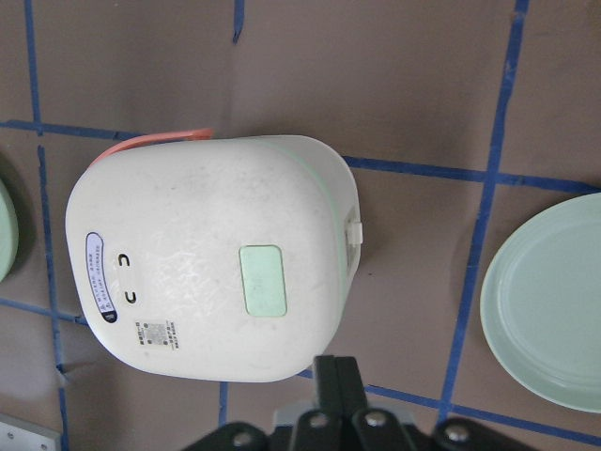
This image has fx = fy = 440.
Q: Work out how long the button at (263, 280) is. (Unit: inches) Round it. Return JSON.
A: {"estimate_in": 2}
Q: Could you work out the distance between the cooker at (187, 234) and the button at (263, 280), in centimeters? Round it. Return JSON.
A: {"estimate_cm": 5}
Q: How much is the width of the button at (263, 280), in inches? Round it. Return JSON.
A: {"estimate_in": 1}
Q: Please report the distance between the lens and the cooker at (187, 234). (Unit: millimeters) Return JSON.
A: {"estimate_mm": 265}
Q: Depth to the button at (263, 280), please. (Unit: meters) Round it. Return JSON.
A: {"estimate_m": 0.26}
